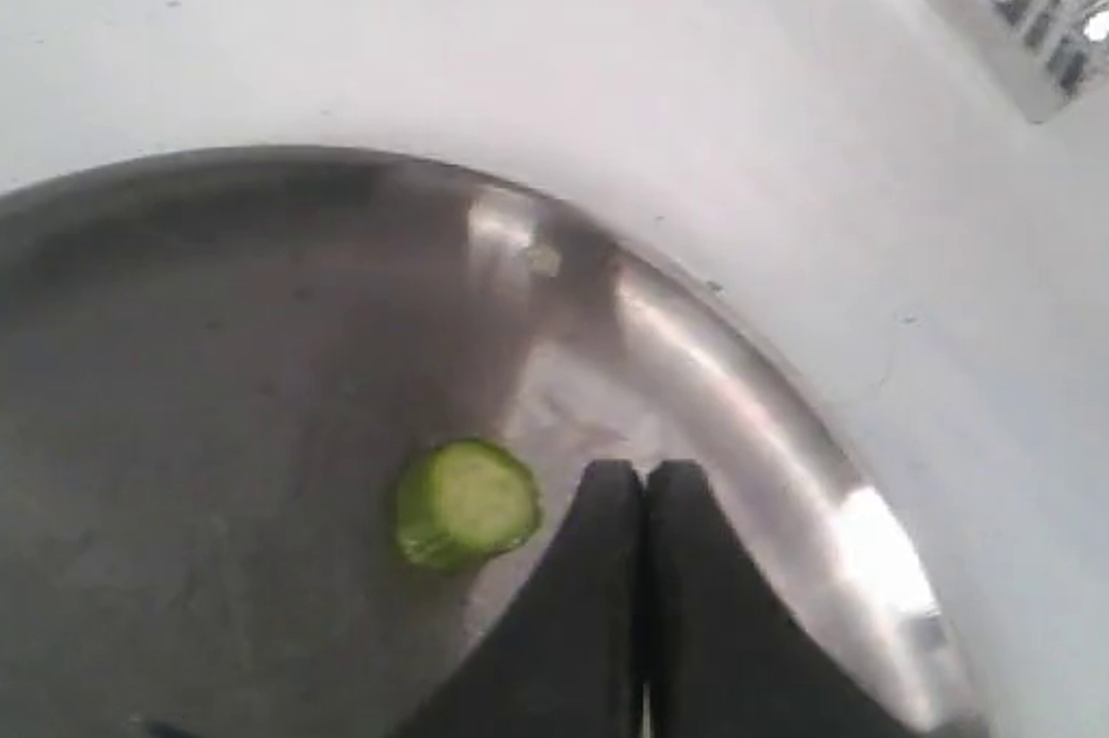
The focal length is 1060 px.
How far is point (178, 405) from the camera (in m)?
0.187
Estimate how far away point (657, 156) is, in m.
0.291
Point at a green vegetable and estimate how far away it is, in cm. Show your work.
Position in the image: (466, 498)
Edge pixels: (394, 531), (531, 476)
Size in the image = √((531 - 394)² + (531 - 476)²) = 148 px
True size ≈ 2.8 cm
Distance = focal length × true size / size in the image = 1060 × 2.8 / 148 = 20.1 cm
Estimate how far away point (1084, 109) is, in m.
0.468
